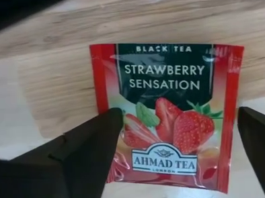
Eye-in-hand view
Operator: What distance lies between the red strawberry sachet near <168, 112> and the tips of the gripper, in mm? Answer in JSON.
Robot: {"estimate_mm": 18}
